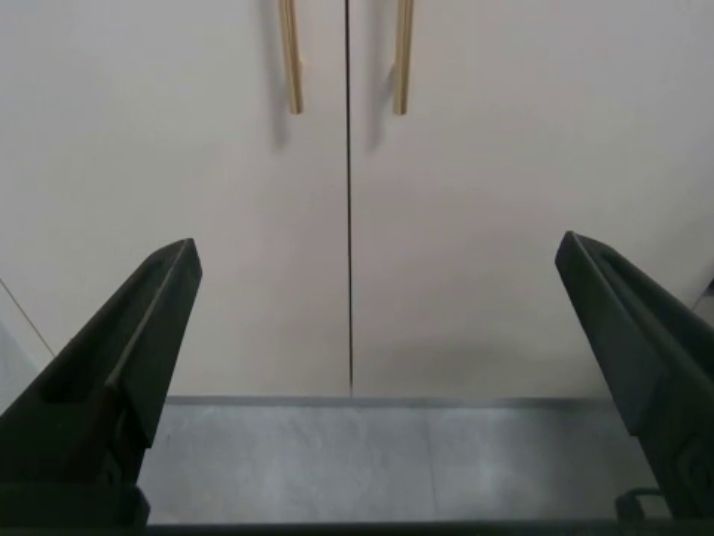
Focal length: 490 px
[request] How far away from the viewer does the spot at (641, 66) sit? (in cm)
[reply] 35.9 cm
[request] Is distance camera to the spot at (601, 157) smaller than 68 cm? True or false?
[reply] True
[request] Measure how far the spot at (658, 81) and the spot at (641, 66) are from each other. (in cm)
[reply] 2.0 cm
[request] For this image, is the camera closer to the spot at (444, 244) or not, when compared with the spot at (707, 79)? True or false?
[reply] False
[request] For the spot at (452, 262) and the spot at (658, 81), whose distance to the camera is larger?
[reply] The spot at (452, 262)
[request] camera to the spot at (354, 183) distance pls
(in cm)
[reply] 42.6 cm
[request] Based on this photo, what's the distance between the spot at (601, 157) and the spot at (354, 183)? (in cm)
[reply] 21.2 cm
